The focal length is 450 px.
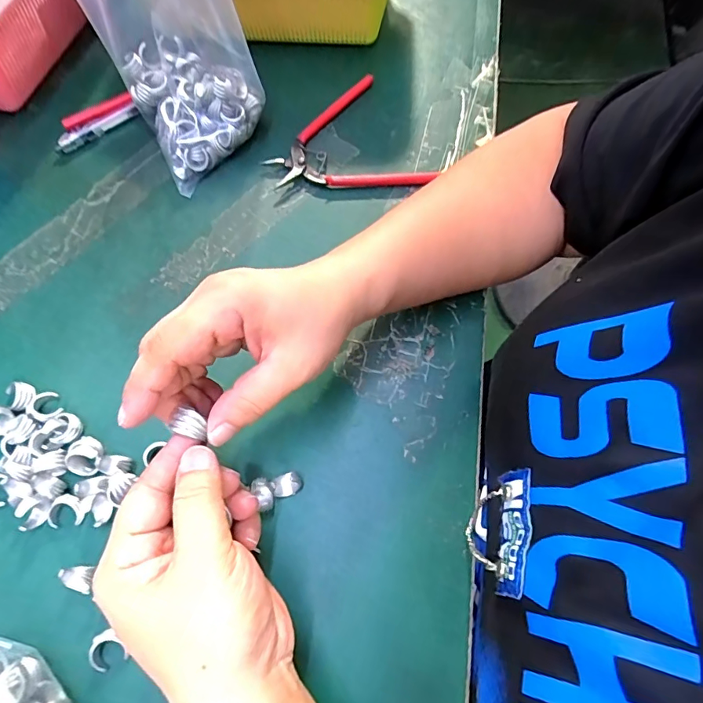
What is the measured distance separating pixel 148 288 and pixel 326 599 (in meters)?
0.244

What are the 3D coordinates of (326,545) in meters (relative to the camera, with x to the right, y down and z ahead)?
(-0.014, 0.112, 0.260)

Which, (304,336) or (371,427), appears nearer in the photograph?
(304,336)

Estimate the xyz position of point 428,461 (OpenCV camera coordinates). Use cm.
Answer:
(4.8, 6.8, 27.9)

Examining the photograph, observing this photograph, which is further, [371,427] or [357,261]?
[371,427]

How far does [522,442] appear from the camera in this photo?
0.679 ft

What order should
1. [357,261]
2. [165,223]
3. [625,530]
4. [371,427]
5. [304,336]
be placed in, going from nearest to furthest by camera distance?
[625,530]
[304,336]
[357,261]
[371,427]
[165,223]

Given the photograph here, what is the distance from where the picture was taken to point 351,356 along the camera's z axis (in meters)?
0.309

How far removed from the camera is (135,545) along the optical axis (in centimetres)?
18.8

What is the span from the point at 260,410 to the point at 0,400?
0.207 meters

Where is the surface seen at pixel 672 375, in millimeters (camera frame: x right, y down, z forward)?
(114, 9, 160)

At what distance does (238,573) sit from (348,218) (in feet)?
0.886

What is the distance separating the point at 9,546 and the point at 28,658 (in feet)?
0.208

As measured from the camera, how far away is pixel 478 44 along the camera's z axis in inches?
17.36

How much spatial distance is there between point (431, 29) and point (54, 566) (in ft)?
1.790

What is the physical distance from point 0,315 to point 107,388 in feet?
0.348

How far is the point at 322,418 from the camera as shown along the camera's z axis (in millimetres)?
292

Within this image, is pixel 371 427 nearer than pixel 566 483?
No

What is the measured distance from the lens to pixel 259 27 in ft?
1.369

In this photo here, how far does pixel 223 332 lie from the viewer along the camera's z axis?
0.665 feet

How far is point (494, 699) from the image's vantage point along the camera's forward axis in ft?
0.566

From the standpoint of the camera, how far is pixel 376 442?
0.936ft

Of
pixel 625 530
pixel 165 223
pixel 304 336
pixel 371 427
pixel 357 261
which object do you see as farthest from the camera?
pixel 165 223
